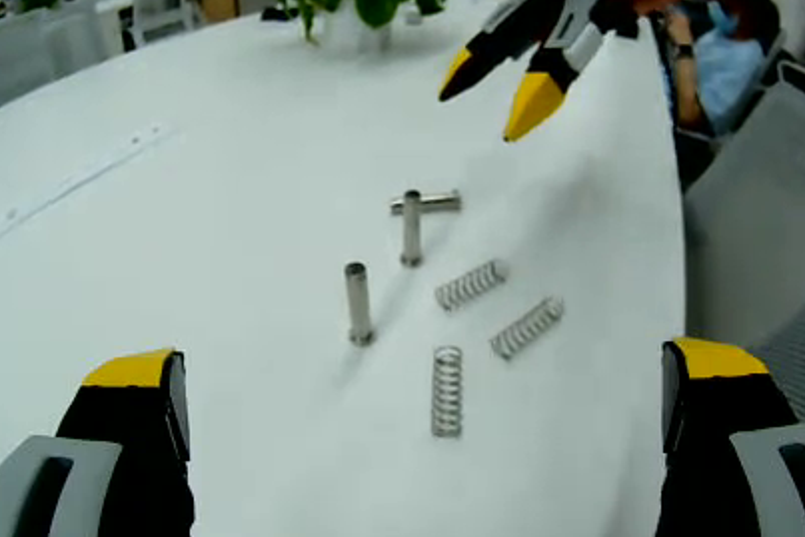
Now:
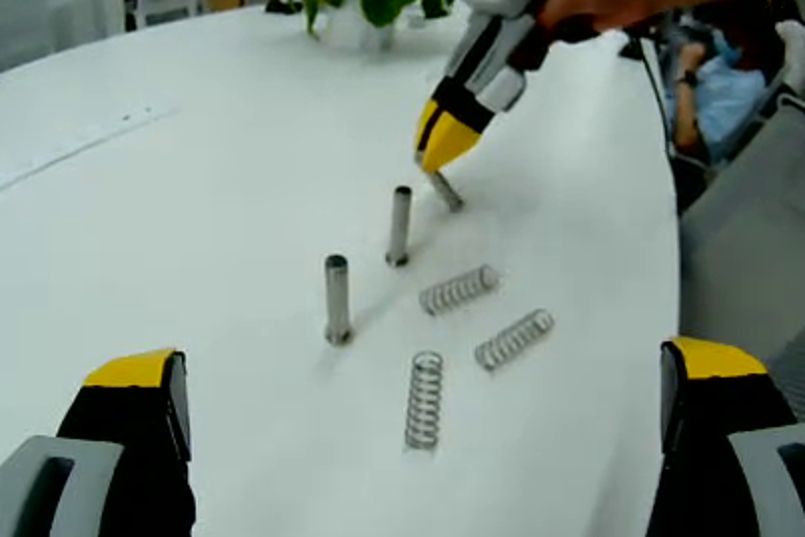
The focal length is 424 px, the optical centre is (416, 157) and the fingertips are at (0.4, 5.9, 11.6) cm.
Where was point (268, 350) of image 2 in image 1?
[294, 356]
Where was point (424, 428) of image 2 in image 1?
[449, 417]
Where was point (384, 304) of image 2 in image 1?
[402, 304]
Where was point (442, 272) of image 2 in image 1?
[456, 268]
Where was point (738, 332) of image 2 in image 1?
[745, 303]
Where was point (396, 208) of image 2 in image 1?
[407, 211]
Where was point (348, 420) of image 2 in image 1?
[375, 416]
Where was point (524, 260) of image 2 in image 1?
[534, 250]
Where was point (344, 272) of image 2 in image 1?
[363, 278]
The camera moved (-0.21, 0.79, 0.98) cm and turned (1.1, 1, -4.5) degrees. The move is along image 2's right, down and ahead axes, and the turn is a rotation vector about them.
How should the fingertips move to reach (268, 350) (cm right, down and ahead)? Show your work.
Same point in image 1: (294, 356)
Lens distortion: too large to triangulate
Estimated depth ≈ 21.3 cm
Right of the camera ≈ -8.4 cm
Down from the camera ≈ 11.0 cm
From the fingertips = (right, down, depth) - fingertips = (-8.4, 11.0, 21.3) - (0.4, 5.9, 11.6) = (-8.8, 5.1, 9.7) cm
Between the fingers? no
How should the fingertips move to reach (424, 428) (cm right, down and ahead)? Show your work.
Same point in image 1: (449, 417)
Lens distortion: too large to triangulate
Estimated depth ≈ 18.1 cm
Right of the camera ≈ 0.4 cm
Down from the camera ≈ 13.6 cm
From the fingertips = (right, down, depth) - fingertips = (0.4, 13.6, 18.1) - (0.4, 5.9, 11.6) = (0.0, 7.7, 6.5) cm
Between the fingers? no
